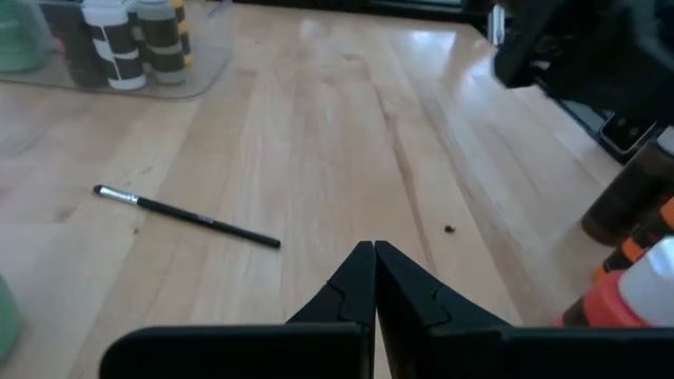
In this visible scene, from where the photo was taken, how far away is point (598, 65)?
188 millimetres

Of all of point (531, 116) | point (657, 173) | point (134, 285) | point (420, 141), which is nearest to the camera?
point (134, 285)

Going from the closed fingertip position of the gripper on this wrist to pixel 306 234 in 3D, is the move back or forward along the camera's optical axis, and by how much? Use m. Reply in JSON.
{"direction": "forward", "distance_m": 0.119}

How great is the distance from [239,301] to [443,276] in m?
0.124

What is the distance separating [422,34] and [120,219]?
1.743ft

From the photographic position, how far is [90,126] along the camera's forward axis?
0.292 m

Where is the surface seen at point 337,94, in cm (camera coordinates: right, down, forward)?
(-0.3, -11.0, 38.0)

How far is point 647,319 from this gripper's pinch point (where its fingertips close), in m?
0.100

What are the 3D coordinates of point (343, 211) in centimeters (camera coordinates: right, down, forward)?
(0.3, 1.3, 24.8)

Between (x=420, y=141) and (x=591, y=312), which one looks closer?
(x=591, y=312)

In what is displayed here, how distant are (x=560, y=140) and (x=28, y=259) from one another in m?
0.450

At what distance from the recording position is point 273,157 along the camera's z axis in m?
0.286

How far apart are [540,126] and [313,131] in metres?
0.251

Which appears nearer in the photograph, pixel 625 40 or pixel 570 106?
pixel 625 40

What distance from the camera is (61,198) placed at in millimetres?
230

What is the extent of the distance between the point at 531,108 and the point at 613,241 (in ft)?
0.693

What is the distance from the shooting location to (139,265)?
0.198 metres

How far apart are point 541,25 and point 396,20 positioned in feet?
1.577

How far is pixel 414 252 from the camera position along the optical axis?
0.740ft

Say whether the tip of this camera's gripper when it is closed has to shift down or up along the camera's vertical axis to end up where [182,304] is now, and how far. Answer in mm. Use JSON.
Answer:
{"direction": "down", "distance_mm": 41}

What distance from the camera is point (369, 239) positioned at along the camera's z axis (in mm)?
231

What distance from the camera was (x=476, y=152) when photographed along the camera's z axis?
32.2 cm

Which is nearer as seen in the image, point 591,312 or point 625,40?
point 591,312

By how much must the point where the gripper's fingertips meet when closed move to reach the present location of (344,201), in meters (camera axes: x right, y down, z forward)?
(-0.006, -0.013, 0.146)

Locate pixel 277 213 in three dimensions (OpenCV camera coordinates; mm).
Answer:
(-44, 14, 240)

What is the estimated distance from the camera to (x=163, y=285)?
0.190 metres

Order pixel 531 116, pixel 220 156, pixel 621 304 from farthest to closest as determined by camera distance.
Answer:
pixel 531 116 > pixel 220 156 > pixel 621 304
